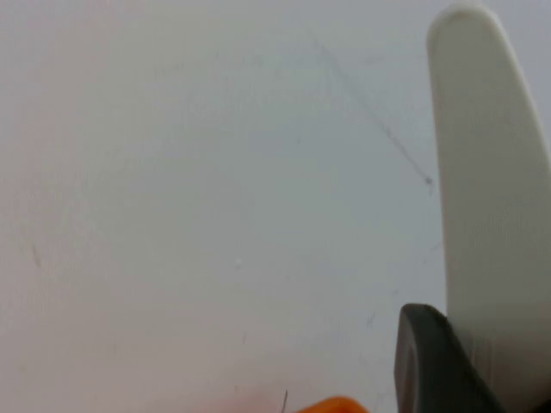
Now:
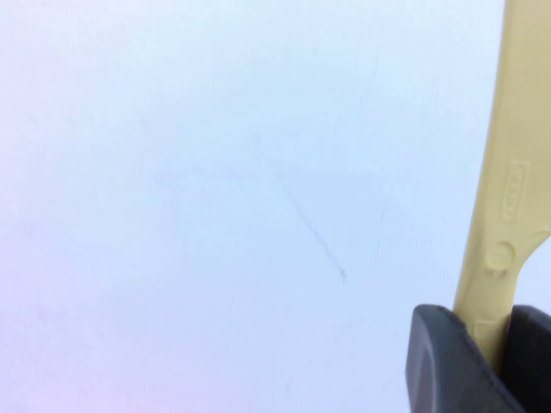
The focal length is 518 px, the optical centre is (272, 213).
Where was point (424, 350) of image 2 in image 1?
on the gripper
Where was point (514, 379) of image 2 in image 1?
on the gripper
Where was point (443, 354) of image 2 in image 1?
on the gripper
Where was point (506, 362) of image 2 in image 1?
on the gripper
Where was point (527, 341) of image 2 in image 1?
on the gripper
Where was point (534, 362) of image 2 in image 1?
on the gripper
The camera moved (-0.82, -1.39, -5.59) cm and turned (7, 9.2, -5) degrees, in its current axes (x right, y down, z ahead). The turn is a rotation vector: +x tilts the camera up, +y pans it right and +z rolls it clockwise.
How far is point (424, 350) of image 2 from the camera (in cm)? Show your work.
Same point in image 1: it moves with the camera, so can't triangulate
Depth ≈ 9.7 cm
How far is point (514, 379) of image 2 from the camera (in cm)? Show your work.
Same point in image 1: it moves with the camera, so can't triangulate
Depth ≈ 10.6 cm
